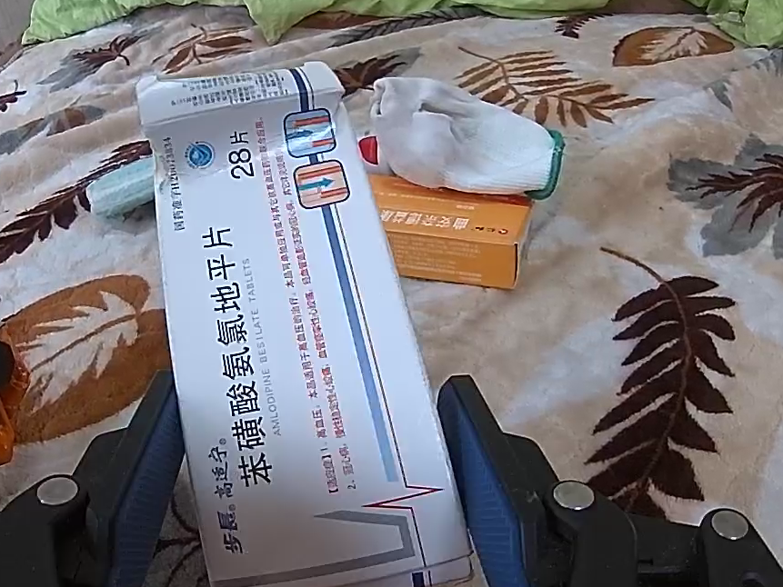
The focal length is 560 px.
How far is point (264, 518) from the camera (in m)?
0.096
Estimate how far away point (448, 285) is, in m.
0.249
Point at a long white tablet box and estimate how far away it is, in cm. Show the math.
Position in the image: (295, 328)
Edges: (171, 355), (408, 311)
Apparent span = √((408 − 171)² + (355 − 311)²) = 241 px
Physical span ≈ 5.0 cm
Depth = focal length × physical span / apparent span = 560 × 5.0 / 241 = 11.6 cm
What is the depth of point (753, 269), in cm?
21.2
